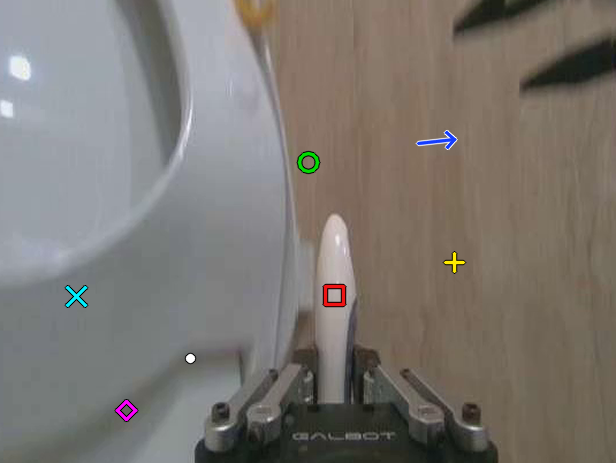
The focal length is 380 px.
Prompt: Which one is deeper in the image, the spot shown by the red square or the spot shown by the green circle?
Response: spot shown by the green circle

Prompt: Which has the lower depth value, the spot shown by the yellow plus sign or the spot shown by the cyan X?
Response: spot shown by the cyan X

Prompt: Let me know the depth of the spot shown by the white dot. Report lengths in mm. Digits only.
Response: 260

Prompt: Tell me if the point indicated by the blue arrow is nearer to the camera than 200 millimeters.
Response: No.

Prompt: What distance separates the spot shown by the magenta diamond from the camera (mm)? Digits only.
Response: 236

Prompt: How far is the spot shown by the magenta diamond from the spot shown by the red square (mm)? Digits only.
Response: 151

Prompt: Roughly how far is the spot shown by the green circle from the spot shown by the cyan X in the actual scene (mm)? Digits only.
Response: 507

